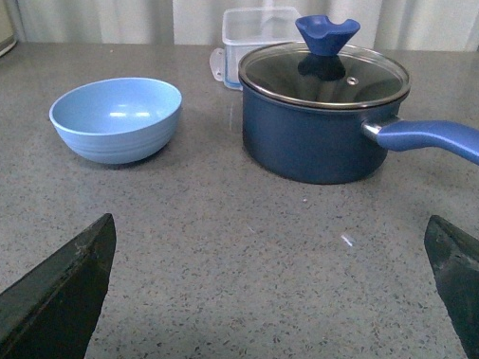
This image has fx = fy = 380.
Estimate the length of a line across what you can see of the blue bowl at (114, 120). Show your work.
Physical span ≈ 12.2 cm
Edges: (51, 120), (177, 120)
Apparent span = 177 - 51 = 126 px
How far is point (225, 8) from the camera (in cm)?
73.2
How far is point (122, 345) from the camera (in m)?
0.232
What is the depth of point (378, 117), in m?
0.328
